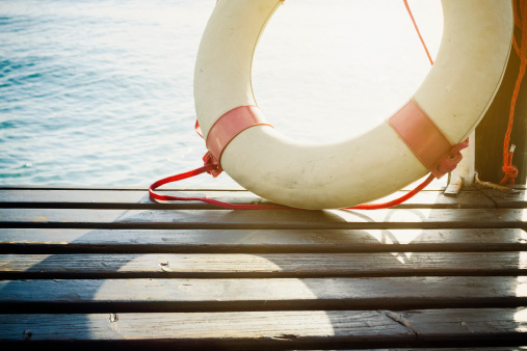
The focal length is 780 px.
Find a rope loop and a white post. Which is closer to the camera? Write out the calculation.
Rope loop: pixel (452, 158), depth ≈ 162.5 cm
White post: pixel (464, 168), depth ≈ 191.2 cm
Comparison: 162.5 < 191.2
Closer: rope loop
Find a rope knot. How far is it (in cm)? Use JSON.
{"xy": [509, 167], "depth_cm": 190.0}
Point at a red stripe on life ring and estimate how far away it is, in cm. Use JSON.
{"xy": [421, 136], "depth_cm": 160.6}
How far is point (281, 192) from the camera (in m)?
1.71
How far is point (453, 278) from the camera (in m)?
1.51
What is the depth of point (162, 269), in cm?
152.6
